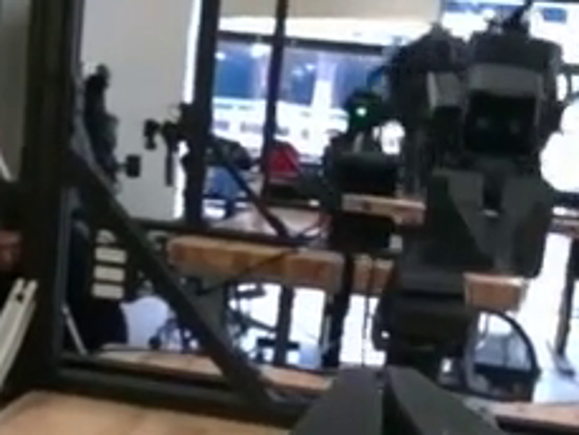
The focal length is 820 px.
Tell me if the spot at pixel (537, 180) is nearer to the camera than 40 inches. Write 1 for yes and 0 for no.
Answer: 1
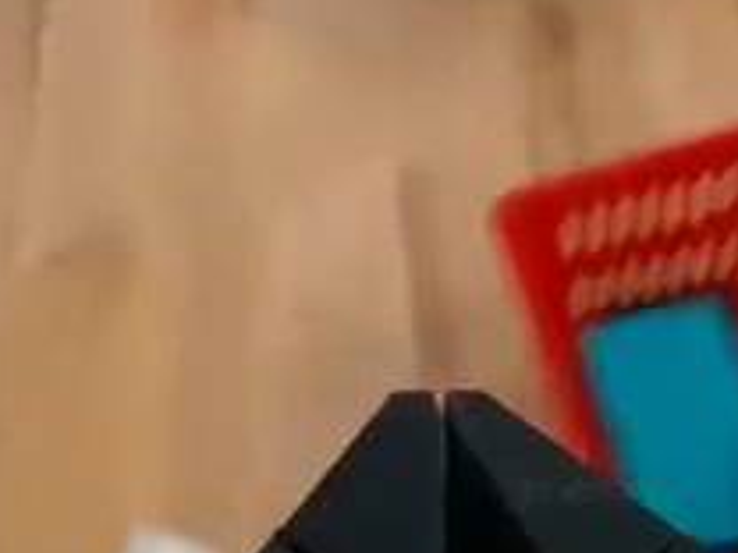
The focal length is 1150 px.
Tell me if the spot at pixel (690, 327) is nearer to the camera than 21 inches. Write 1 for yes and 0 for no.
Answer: 1
